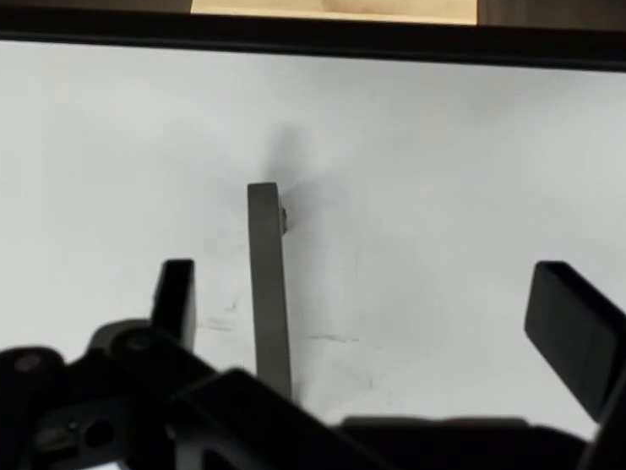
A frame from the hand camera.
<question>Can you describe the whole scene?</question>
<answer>A dark grey bar, which looks like a handle, stands out against a plain white surface with a few faint scuff marks. Black gripper parts fill the bottom of the view, with a finger on either side. Along the top there is a black edge, with a light wood-coloured patch beyond it.</answer>
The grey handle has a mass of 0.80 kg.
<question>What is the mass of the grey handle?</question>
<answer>0.80 kg</answer>
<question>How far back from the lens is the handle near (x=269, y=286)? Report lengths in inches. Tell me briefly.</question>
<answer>I'd estimate 8.8in.</answer>
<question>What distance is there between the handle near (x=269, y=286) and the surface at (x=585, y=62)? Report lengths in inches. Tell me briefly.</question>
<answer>I get 6.8in.</answer>
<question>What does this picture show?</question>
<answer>A dark grey bar-shaped handle on a white surface, seen between the black fingers of a gripper.</answer>
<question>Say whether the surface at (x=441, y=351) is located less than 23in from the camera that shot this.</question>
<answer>yes</answer>
